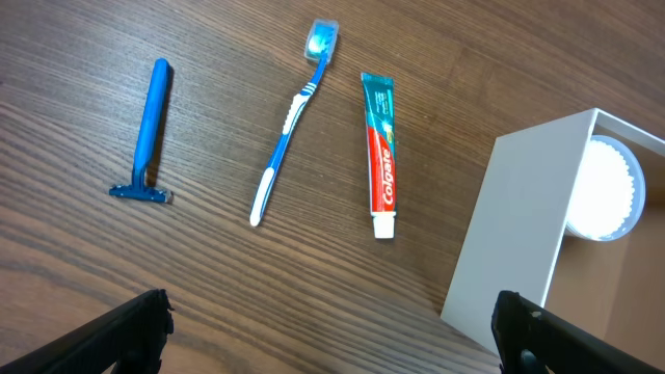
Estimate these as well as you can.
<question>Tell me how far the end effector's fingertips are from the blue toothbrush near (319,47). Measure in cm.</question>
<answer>24.6</answer>
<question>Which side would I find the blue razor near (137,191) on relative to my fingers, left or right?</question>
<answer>left</answer>
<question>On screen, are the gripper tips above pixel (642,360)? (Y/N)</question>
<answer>Y</answer>
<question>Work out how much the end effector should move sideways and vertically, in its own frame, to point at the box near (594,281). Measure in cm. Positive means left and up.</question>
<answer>-26.7, -16.3</answer>
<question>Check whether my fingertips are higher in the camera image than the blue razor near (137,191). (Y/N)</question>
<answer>N</answer>
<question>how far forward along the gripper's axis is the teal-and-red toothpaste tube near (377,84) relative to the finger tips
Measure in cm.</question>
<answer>23.6</answer>
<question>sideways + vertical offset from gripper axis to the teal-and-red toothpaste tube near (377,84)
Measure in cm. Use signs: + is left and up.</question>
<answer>-4.0, 2.3</answer>
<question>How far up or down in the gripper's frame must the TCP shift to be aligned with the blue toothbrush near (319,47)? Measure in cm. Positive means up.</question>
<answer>5.3</answer>
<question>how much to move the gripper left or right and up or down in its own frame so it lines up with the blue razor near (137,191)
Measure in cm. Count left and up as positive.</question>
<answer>14.8, -4.3</answer>
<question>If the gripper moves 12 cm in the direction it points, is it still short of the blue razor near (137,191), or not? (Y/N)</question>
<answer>Y</answer>
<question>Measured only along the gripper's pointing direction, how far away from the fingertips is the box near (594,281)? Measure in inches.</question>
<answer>7.6</answer>
